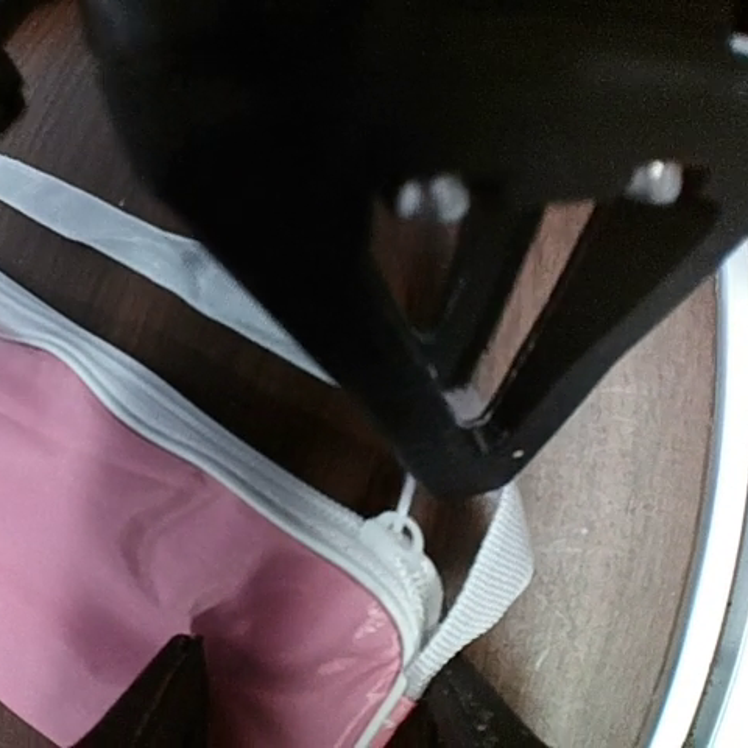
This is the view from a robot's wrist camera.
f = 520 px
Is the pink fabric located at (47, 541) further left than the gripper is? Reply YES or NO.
YES
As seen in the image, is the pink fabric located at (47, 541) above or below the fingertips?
above
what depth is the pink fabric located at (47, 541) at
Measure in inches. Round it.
approx. 4 in
